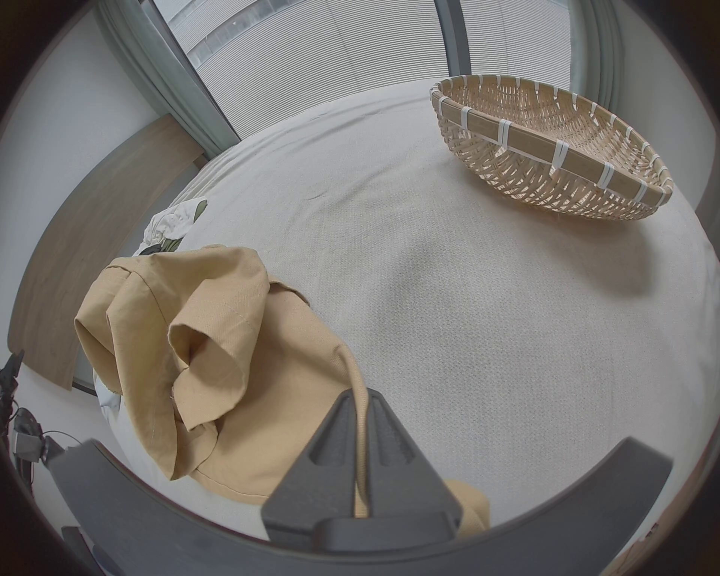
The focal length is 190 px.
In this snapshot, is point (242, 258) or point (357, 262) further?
point (357, 262)

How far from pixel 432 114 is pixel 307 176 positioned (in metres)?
0.28

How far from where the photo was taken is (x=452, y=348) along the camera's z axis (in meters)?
0.10

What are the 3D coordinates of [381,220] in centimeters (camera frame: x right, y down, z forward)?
(2.1, -6.2, 17.1)

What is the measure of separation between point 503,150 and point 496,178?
29 mm

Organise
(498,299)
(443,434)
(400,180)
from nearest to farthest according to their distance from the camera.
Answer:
(443,434), (498,299), (400,180)

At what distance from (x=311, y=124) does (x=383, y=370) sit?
0.67m

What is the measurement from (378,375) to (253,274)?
9.9cm

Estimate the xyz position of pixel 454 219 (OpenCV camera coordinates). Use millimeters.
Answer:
(78, -56, 145)

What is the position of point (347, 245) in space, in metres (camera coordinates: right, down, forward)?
(-0.010, -0.038, 0.171)

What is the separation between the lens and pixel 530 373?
0.269 feet

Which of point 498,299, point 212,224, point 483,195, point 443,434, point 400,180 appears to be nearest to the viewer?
point 443,434

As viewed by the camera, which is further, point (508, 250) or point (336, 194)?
point (336, 194)

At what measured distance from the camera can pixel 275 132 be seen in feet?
2.03

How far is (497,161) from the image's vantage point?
0.346ft

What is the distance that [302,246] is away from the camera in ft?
0.63

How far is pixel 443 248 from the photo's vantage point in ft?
0.45

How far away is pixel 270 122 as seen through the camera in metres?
0.89

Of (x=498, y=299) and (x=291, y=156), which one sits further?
(x=291, y=156)

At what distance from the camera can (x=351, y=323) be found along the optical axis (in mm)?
134

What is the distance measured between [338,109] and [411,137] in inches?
18.63

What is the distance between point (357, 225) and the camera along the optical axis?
0.18 metres

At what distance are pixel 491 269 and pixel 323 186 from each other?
0.727ft
